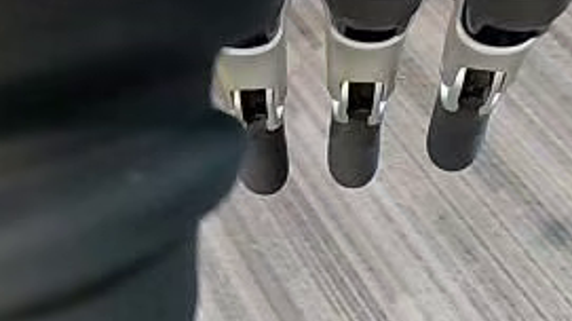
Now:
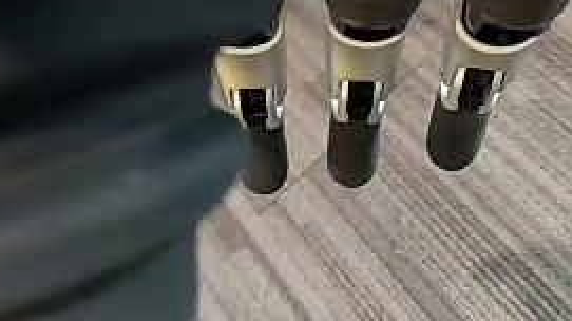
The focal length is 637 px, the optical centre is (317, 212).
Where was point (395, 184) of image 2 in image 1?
hidden
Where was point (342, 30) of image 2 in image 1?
on the gripper
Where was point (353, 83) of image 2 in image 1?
on the gripper
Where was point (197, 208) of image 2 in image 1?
on the gripper
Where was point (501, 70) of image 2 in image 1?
on the gripper
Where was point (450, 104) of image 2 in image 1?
on the gripper
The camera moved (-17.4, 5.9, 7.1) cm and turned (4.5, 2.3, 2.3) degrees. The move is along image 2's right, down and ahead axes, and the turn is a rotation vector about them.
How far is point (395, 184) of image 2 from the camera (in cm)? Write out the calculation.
Same point in image 1: hidden, so can't triangulate
Depth by eye ≈ 66.5 cm
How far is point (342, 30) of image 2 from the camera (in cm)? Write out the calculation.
Same point in image 1: it moves with the camera, so can't triangulate
Depth by eye ≈ 13.0 cm
